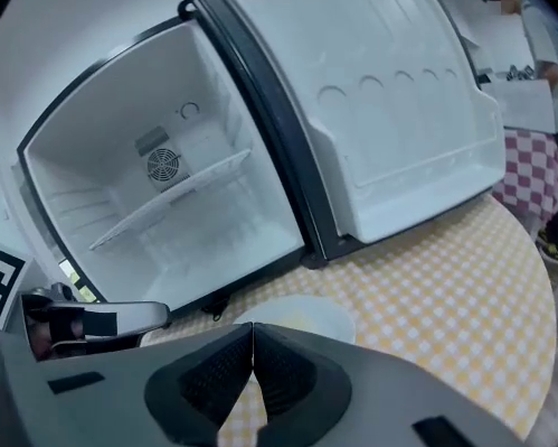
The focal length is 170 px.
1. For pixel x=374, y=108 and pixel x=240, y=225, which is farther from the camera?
pixel x=240, y=225
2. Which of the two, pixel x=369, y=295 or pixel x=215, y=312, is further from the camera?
pixel x=215, y=312
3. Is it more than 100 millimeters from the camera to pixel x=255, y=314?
yep
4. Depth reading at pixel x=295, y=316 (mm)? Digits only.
220
